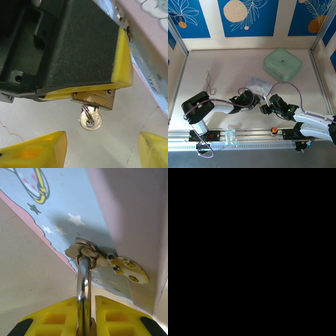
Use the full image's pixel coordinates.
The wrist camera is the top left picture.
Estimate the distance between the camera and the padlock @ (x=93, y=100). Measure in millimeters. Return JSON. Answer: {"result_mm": 100}
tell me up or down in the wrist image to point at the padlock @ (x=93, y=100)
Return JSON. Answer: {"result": "up"}
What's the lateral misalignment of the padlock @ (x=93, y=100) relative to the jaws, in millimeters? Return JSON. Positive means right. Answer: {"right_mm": -6}
